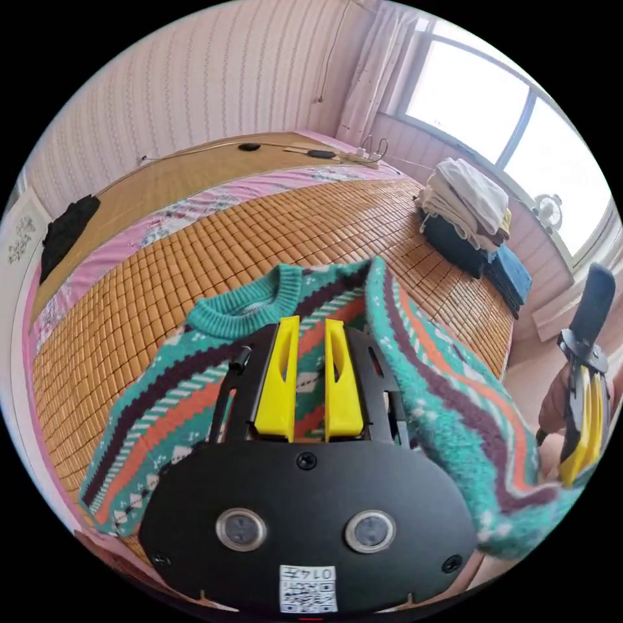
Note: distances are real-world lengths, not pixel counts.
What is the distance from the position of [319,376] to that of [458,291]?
559 millimetres

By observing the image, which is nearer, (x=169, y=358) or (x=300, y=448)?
(x=300, y=448)

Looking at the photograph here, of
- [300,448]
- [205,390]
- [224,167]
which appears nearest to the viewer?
[300,448]

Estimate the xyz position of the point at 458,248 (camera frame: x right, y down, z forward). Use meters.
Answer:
(0.543, -0.264, 0.542)

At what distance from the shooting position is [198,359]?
0.852 feet

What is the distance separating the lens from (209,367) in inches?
10.23

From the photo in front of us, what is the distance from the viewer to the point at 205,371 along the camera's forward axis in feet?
0.836

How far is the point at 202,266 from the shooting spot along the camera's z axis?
377 mm

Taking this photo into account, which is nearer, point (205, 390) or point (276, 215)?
point (205, 390)

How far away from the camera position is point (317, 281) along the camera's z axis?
1.286 ft

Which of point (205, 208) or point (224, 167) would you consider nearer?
point (205, 208)

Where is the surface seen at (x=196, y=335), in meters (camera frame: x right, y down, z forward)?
(-0.205, 0.029, 0.273)

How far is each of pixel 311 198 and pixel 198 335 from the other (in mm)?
600

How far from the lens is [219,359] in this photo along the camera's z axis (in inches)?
10.70

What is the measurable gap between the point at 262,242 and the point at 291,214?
0.553 ft

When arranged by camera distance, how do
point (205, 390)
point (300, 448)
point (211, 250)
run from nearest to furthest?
point (300, 448)
point (205, 390)
point (211, 250)

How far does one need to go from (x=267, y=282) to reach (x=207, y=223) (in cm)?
31.7

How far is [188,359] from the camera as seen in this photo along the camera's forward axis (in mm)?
254

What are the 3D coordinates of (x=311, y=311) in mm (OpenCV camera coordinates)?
(-8, -13, 360)

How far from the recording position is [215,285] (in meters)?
0.357

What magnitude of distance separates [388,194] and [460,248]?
1.551 feet

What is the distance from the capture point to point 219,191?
21.79 inches

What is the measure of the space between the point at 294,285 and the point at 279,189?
0.505 meters
